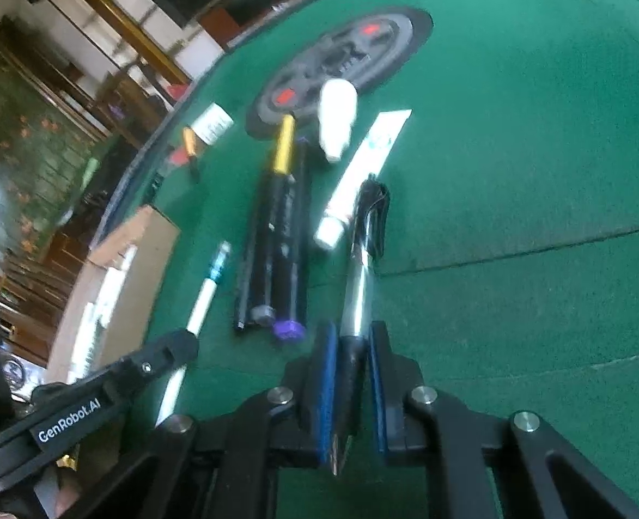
In this image, the depth of the point at (570, 436) is roughly 76 millimetres.
The distance of the point at (507, 14) from the point at (516, 491) is about 313 millimetres.
A straight line from the point at (371, 136) to the point at (603, 99) would be 146 millimetres long.
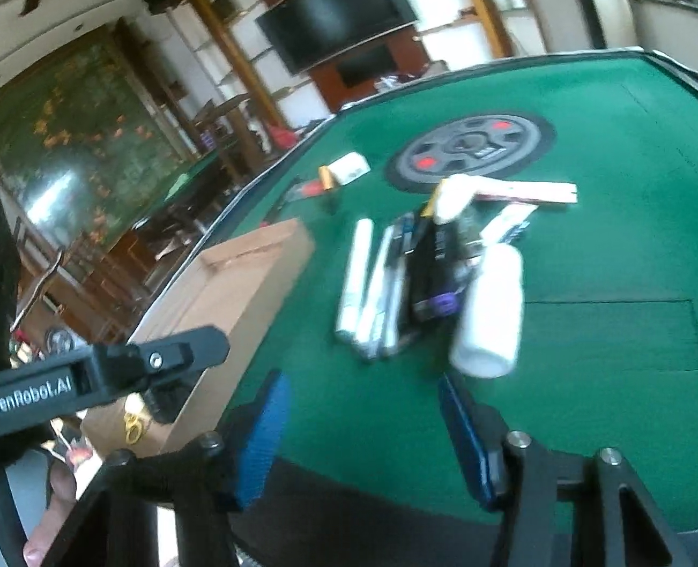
In this image, the depth of the white bottle @ (491, 316) is roughly 149 millimetres.
The distance of the point at (255, 368) from the white bottle @ (491, 316) is about 191 millimetres.
A straight line from the point at (315, 80) to the point at (230, 486) would be 3068 millimetres long.
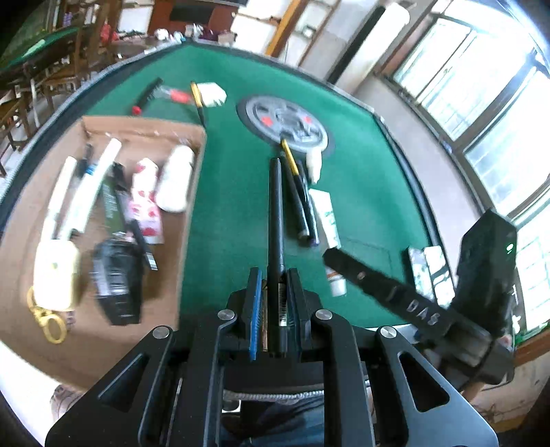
In this image, the depth of the white box @ (213, 95) is roughly 337 millimetres.
The distance of the green felt table @ (234, 193) from the long black pen @ (276, 213) is about 141 millimetres.
A straight line from the cardboard box @ (144, 132) to the white box @ (213, 95) would be 172 millimetres long.
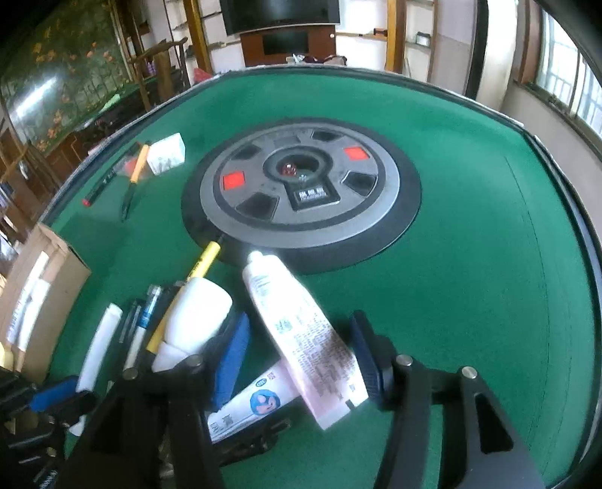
In this image, the depth of the round control panel @ (301, 188) is roughly 189 millimetres.
The distance of the pink-white tube @ (301, 331) from the round control panel @ (301, 188) is about 122 millimetres.
A straight line from the white bottle @ (196, 316) to the blue logo @ (260, 403) would be 54 millimetres long.
